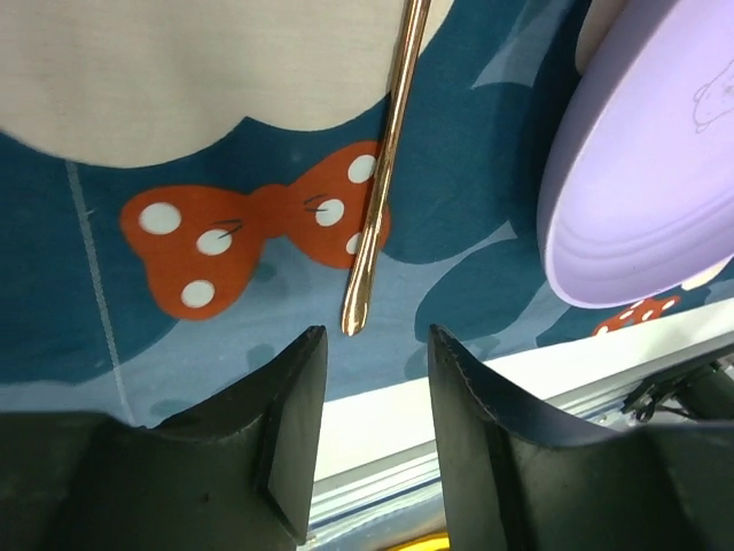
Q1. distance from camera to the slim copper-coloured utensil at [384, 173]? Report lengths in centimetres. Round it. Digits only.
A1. 13

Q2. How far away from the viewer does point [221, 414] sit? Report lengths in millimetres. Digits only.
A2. 76

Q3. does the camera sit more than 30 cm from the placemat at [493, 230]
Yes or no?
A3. no

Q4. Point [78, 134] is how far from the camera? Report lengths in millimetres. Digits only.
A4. 93

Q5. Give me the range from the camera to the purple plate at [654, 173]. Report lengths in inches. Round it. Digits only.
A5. 7

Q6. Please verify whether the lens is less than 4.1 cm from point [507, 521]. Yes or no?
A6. no

